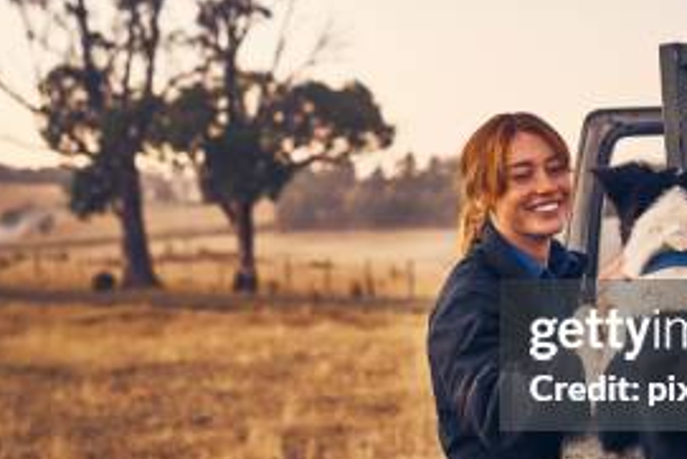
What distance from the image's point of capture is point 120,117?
28.0 meters

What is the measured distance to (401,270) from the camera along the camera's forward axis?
3187 centimetres

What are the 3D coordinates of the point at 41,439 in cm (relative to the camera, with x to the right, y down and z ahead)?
(-283, 197, 924)

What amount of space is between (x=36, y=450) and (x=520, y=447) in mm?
7585

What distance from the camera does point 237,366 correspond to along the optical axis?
13164 millimetres

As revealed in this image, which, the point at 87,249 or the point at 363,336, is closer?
the point at 363,336

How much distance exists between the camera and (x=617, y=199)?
2223 mm

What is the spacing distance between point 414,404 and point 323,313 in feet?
31.4

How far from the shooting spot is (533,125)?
2.69 metres

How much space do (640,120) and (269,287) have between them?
23217mm

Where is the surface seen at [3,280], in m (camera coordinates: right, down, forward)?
(-11.62, 1.72, 33.42)

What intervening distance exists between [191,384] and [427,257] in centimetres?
2897

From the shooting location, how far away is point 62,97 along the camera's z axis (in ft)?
97.3

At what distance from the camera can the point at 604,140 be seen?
3.64 metres

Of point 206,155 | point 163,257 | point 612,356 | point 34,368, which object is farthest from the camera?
point 163,257

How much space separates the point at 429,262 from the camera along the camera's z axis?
35.3 metres

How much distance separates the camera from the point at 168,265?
38.3 meters

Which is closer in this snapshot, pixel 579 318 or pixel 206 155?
pixel 579 318

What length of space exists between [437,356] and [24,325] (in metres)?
17.9

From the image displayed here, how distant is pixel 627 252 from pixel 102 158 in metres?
27.6

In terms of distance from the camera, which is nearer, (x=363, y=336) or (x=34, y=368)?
(x=34, y=368)

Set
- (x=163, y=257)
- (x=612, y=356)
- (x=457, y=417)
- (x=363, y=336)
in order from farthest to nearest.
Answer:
(x=163, y=257)
(x=363, y=336)
(x=457, y=417)
(x=612, y=356)

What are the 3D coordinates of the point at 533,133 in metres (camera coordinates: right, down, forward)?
(0.53, -0.27, 2.68)
